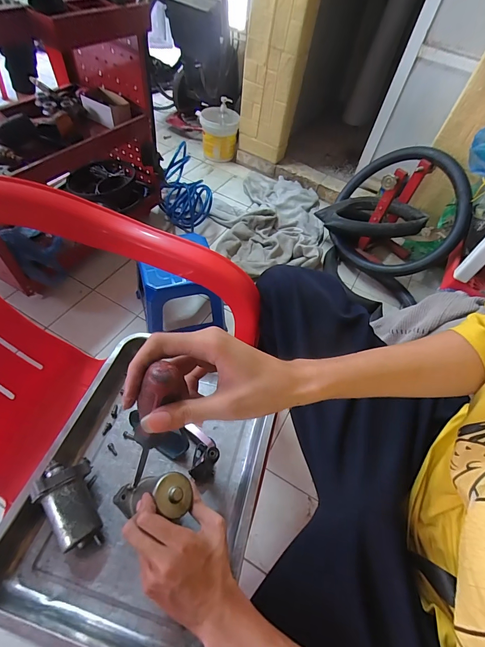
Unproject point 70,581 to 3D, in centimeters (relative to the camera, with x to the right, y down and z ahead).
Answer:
(-20.9, 31.4, 38.6)

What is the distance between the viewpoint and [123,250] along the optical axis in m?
0.486

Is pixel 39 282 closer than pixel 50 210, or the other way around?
pixel 50 210

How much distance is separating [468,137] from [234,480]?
148.5cm

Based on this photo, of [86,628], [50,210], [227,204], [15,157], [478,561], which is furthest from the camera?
[227,204]

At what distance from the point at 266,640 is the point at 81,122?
57.25 inches

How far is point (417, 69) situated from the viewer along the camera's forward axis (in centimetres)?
125.6

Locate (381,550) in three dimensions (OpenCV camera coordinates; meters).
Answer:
(0.160, 0.263, 0.367)

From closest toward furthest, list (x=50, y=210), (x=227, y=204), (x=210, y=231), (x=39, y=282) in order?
(x=50, y=210)
(x=39, y=282)
(x=210, y=231)
(x=227, y=204)

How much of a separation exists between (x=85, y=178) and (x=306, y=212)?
1.029 meters

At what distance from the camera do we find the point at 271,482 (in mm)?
849

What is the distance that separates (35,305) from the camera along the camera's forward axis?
1113mm

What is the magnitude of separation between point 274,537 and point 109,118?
1.399 m

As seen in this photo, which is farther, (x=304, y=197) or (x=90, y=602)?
(x=304, y=197)

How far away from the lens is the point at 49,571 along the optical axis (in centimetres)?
39.1

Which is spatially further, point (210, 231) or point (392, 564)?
point (210, 231)

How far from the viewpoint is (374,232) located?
126.0 cm

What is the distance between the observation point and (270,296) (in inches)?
19.71

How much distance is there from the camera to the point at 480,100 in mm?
1122

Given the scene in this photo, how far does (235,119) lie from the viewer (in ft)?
5.694

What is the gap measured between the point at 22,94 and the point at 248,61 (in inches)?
44.69

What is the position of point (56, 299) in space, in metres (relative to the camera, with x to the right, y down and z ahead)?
(-0.669, -0.087, 1.138)

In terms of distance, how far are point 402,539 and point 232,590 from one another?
20.4 centimetres
